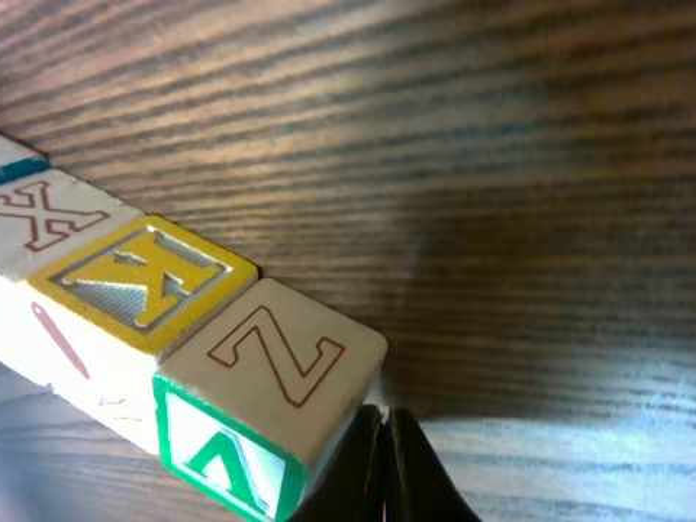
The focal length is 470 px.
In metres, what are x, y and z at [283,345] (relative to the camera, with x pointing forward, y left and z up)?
(0.088, 0.012, -0.016)

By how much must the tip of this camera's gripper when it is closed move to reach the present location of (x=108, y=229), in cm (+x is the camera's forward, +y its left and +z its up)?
(0.7, 5.7, 4.1)

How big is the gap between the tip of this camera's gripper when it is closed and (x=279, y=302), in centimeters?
3.3

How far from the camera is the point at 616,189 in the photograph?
0.060 metres

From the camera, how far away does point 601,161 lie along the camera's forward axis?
0.195ft

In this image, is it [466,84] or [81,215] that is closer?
[466,84]

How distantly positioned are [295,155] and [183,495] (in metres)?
0.153

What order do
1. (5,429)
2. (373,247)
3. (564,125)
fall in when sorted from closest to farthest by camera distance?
1. (564,125)
2. (373,247)
3. (5,429)

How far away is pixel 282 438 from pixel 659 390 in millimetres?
60

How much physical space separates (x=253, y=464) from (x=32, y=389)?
0.161m

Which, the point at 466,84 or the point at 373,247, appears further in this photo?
the point at 373,247

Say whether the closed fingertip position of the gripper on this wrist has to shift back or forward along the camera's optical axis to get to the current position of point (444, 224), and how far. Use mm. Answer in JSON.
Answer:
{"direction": "back", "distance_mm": 20}

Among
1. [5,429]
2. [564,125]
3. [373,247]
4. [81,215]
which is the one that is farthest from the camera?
[5,429]

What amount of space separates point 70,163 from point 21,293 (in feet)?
0.119

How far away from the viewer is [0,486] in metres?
0.301

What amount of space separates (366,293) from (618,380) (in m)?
0.046

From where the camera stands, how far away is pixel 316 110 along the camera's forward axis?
7.5 cm

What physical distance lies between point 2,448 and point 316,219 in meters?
0.266

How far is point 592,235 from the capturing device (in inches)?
2.54

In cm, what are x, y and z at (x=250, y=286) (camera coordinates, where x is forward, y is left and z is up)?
(9.8, 2.0, -0.5)

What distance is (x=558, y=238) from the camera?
0.067 metres

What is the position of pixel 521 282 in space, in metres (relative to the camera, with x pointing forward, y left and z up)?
(0.073, -0.028, -0.003)

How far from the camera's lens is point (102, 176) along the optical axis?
10.9cm

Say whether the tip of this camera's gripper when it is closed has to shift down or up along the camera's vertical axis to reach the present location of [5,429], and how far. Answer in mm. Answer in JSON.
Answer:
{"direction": "down", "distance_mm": 48}

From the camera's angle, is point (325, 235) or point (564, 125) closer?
point (564, 125)

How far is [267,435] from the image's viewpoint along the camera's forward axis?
0.074 m

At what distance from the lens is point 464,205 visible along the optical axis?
0.234 ft
